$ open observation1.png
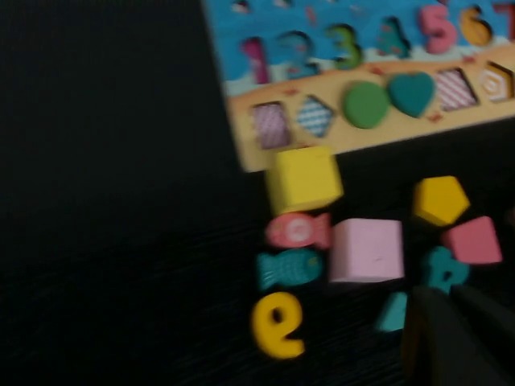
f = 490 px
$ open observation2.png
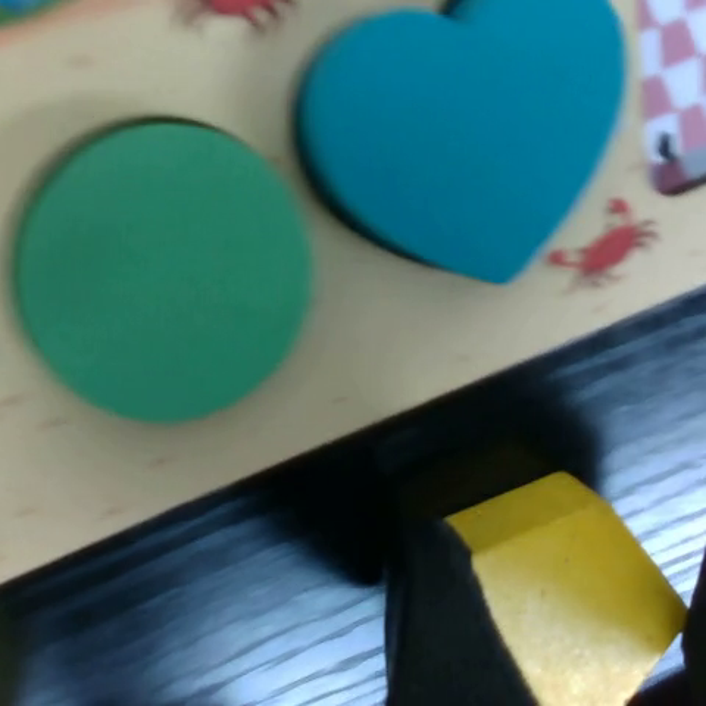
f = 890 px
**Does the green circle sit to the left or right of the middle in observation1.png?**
right

